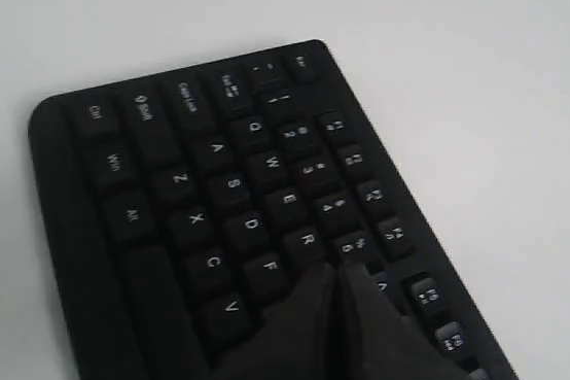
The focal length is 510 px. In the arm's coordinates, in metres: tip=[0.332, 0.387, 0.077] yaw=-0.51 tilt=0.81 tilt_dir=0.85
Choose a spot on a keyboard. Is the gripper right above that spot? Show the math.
Keyboard: pixel (196, 183)
Spot straight below the gripper: (276, 363)
Gap right in the picture ≈ -0.039 m
Gap up in the picture ≈ 0.066 m
Picture right, in the arm's axes = (cos(yaw), sin(yaw)) = (cos(-0.51), sin(-0.51)) = (0.873, -0.488)
Picture up, in the arm's axes = (-sin(yaw), cos(yaw)) = (0.488, 0.873)
Move = gap right · picture right + gap up · picture up = -0.039 · (0.873, -0.488) + 0.066 · (0.488, 0.873) = (-0.002, 0.077) m
Target = tip + move = (0.332, 0.387) + (-0.002, 0.077) = (0.330, 0.464) m
Length of the move = √((-0.002)² + 0.077²) = 0.077 m
Lined up (within 0.02 m)? 0.077 ≥ 0.02, so no
